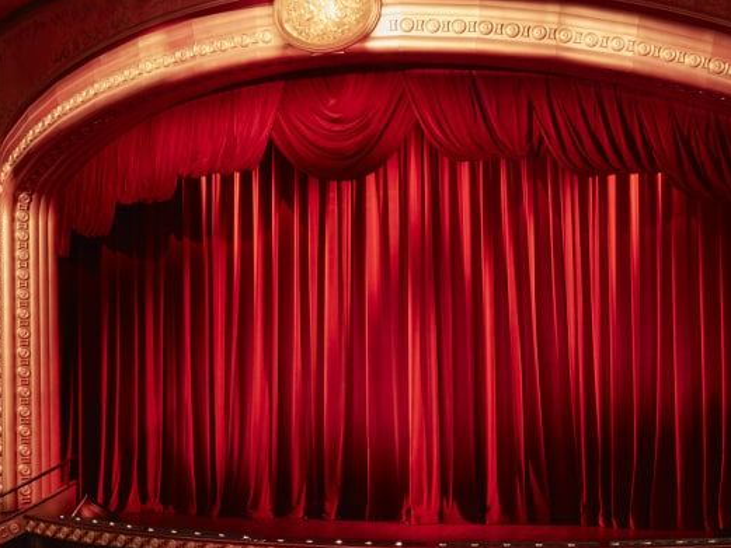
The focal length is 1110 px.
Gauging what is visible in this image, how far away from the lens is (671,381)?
392 inches

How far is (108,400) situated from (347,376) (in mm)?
2487

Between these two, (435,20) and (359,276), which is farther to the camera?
(359,276)

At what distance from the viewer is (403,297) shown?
35.0 feet

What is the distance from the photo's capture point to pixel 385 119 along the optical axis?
31.1ft

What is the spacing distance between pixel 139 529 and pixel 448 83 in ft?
14.9

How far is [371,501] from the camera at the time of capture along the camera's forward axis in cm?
1060

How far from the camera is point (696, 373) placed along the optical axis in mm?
9880

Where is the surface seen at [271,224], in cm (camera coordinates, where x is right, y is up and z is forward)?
(-92, 48, 1093)

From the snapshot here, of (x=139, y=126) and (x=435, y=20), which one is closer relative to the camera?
(x=435, y=20)

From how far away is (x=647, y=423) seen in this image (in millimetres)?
9953

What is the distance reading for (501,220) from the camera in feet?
34.5

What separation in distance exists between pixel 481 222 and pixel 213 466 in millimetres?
3564

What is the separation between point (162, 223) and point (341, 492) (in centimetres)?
320

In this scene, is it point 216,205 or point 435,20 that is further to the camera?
point 216,205

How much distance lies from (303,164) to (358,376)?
7.39ft

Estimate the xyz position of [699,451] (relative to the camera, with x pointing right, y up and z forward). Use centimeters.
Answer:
(295, -158, 980)

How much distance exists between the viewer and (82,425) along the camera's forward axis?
11.2 m

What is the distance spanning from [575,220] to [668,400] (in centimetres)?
183

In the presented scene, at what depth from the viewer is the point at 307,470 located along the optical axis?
1077cm

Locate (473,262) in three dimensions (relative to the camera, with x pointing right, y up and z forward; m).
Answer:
(1.03, 0.11, 10.56)
